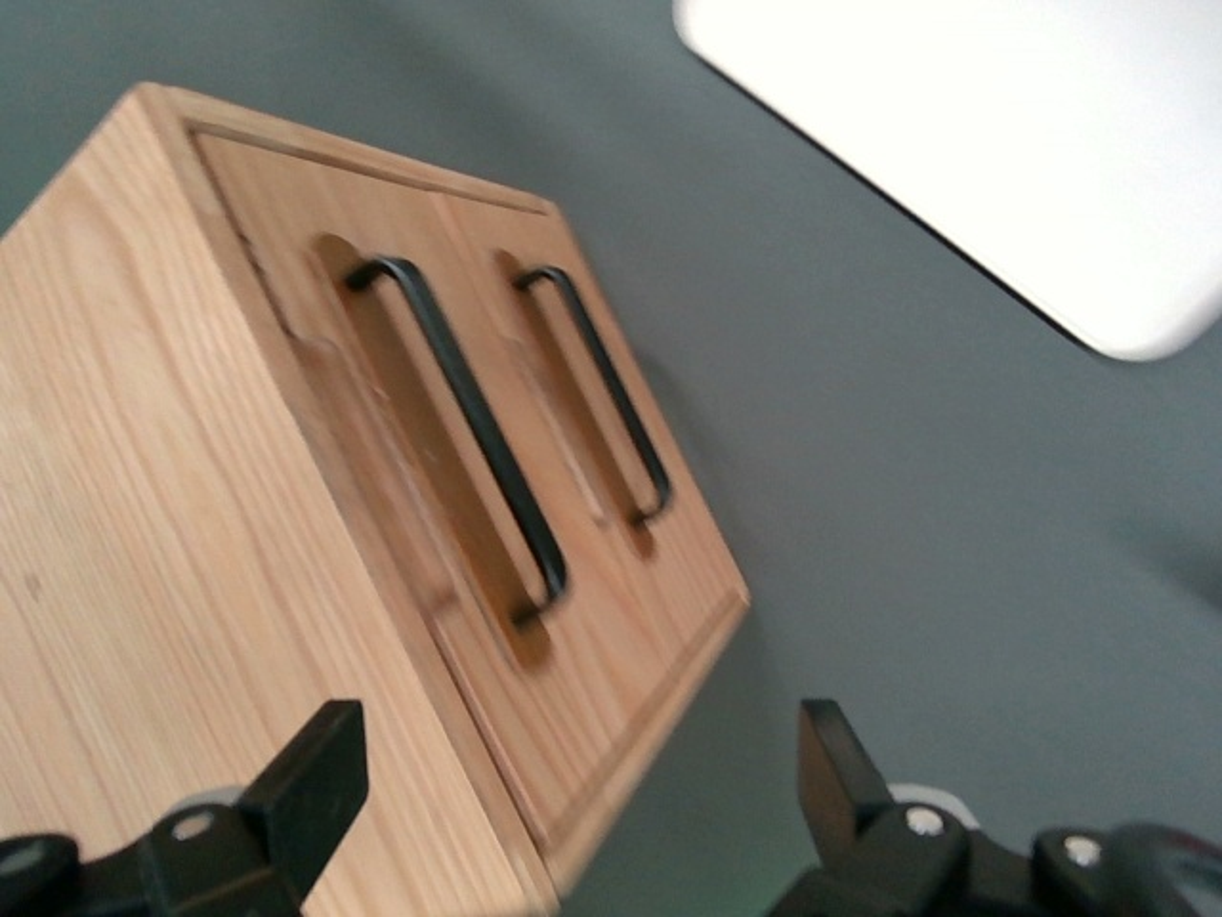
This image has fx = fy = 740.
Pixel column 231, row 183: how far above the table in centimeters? 30.8
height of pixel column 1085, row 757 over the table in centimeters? 0.0
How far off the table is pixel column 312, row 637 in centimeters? 33.8
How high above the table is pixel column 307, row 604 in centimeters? 33.8
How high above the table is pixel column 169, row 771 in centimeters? 34.1
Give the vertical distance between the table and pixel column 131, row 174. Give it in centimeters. 33.4
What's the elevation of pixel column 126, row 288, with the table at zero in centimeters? 33.5
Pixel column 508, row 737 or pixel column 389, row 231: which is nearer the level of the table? pixel column 389, row 231
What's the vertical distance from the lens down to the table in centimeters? 52.7
